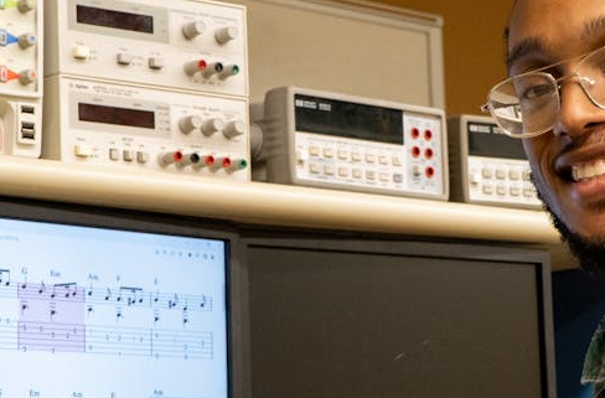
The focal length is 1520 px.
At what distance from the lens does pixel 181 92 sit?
156 centimetres

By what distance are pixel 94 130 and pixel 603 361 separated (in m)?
0.54

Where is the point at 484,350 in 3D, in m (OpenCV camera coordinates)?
(0.20, 0.17, 1.69)

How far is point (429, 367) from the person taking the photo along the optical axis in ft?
5.44

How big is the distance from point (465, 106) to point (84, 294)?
67.8 inches

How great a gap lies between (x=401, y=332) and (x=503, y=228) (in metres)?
0.17

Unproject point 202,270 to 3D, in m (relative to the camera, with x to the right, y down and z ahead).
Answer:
(-0.10, 0.07, 1.52)

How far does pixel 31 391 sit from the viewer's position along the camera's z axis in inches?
54.2

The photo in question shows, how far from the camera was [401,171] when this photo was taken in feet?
5.49

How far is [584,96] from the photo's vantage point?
129cm

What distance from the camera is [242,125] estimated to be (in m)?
1.58

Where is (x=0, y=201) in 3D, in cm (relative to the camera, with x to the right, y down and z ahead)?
(-27, 0, 139)

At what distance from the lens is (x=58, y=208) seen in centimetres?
142

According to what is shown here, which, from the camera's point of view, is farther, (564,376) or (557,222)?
(564,376)

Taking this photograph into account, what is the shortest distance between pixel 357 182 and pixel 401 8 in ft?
4.65

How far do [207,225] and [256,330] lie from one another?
13cm

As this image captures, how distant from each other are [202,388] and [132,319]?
10 cm

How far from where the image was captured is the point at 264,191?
152cm

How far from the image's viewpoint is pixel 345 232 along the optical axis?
164 cm

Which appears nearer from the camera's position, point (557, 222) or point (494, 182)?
point (557, 222)

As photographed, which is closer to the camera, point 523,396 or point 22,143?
point 22,143
